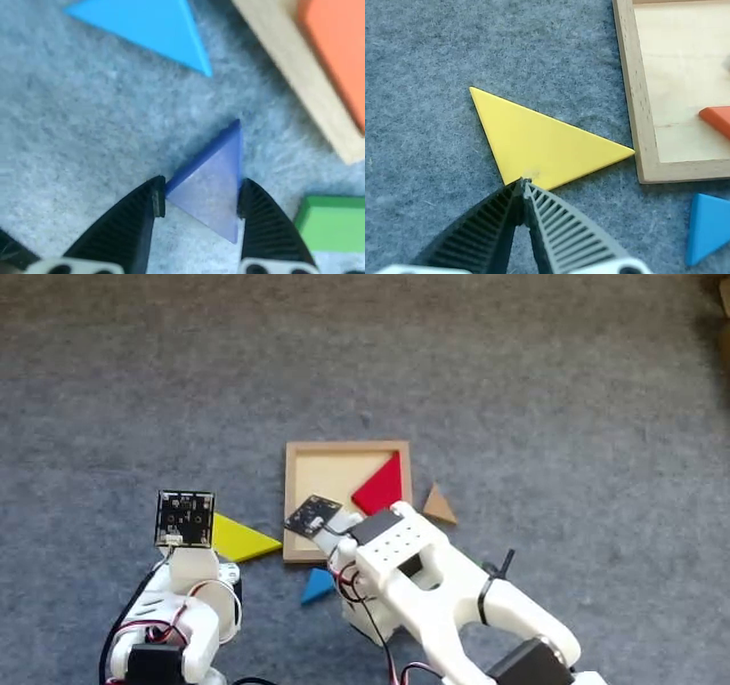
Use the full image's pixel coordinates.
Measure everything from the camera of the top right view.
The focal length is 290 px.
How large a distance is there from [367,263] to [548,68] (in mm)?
138

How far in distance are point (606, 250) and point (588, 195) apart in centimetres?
6.6

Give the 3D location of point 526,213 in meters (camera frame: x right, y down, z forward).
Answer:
(-0.008, 0.030, 0.113)

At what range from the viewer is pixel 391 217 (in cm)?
14.4

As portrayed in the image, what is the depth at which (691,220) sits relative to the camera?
0.142 metres

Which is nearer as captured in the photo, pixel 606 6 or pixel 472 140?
pixel 472 140

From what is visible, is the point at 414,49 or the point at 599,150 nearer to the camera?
the point at 599,150

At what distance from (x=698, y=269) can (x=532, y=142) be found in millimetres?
100

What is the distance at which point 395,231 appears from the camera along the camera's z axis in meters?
0.142

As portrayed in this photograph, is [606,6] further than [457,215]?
Yes

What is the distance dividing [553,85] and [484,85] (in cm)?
4.0

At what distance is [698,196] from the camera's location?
0.463ft

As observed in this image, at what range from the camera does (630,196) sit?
147 millimetres

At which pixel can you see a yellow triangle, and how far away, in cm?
[541, 145], 14.6 cm

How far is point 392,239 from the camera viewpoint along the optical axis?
0.462 feet

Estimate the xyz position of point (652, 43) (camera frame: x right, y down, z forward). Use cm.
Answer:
(6.1, -5.5, 17.2)

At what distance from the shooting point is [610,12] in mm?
179

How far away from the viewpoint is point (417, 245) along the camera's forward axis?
14.0cm
